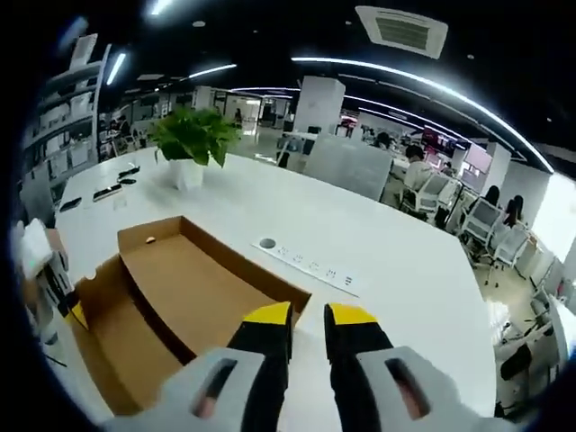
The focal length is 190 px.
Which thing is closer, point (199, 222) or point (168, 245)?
point (168, 245)

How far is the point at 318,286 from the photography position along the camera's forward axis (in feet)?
1.223

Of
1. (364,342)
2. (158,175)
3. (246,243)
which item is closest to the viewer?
(364,342)

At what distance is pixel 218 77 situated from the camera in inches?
151.34

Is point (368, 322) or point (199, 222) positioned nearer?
point (368, 322)

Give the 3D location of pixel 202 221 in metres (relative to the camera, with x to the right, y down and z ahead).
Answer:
(-0.284, 0.006, 0.477)

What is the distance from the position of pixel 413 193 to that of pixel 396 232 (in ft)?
5.999

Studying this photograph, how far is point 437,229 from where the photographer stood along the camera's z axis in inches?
29.44

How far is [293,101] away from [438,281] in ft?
17.865

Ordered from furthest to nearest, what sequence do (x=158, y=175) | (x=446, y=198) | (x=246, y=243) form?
(x=446, y=198), (x=158, y=175), (x=246, y=243)

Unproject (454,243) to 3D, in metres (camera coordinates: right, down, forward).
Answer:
(0.703, 0.111, 0.668)

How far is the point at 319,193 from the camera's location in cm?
81.1

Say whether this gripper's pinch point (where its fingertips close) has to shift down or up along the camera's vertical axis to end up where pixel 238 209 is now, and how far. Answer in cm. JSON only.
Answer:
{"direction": "up", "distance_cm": 8.8}

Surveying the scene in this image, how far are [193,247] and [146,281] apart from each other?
127mm

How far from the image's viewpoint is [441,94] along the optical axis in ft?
8.418

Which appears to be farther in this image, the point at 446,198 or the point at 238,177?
the point at 446,198

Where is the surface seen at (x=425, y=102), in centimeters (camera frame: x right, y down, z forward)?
(307.0, -296.7, 335.0)

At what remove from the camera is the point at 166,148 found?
494 mm

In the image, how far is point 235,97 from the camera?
436.7cm

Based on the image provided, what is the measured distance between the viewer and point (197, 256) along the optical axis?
0.969 feet

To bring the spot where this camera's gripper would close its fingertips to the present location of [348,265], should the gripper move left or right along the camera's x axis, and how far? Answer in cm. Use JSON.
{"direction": "right", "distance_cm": 9.9}

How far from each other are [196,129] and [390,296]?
2.423 ft

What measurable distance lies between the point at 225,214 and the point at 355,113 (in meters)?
5.275

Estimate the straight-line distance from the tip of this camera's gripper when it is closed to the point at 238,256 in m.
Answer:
0.189

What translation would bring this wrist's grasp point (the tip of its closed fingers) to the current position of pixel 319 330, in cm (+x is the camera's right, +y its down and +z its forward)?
(1.5, 13.4, 15.6)

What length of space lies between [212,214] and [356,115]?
208.01 inches

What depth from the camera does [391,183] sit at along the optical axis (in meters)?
2.471
